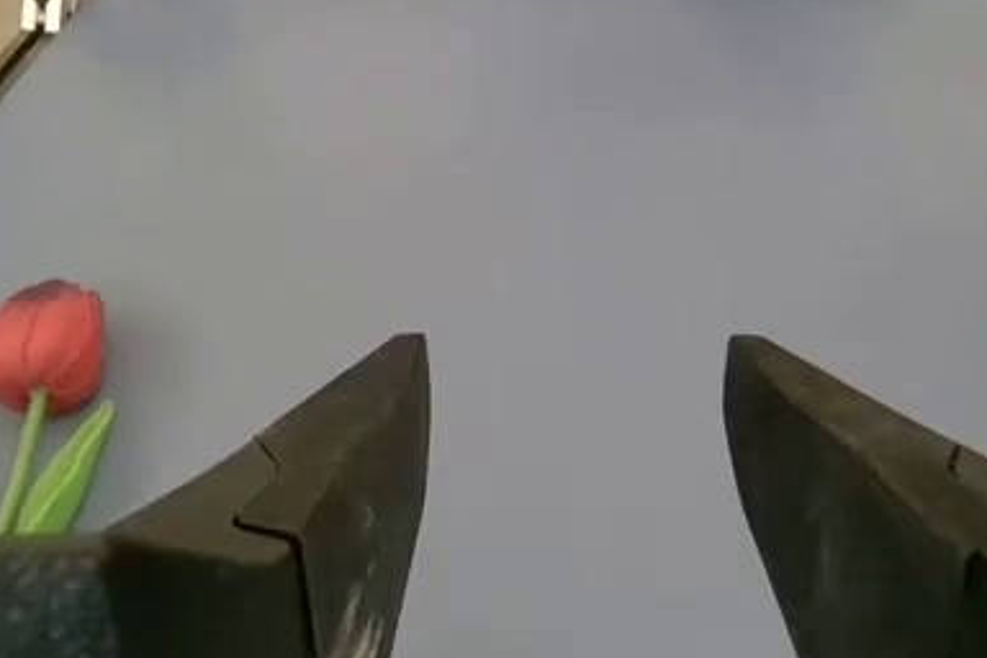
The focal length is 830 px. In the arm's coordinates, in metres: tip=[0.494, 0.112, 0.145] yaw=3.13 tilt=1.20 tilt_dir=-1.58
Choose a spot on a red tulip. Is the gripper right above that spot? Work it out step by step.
Red tulip: pixel (44, 345)
Spot straight below the gripper: below the image
Gap right in the image ≈ -0.151 m
Gap up in the image ≈ 0.094 m
Image right, in the arm's axes = (cos(yaw), sin(yaw)) = (cos(3.13), sin(3.13)) = (-1.000, 0.012)
Image up, in the arm's axes = (-sin(yaw), cos(yaw)) = (-0.012, -1.000)
Move = gap right × image right + gap up × image up = -0.151 × (-1.000, 0.012) + 0.094 × (-0.012, -1.000) = (0.150, -0.096) m
Target = tip + move = (0.494, 0.112) + (0.150, -0.096) = (0.644, 0.016) m
Length of the move = √(0.150² + (-0.096)²) = 0.178 m
Lined up (within 0.02 m)? 0.178 ≥ 0.02, so no
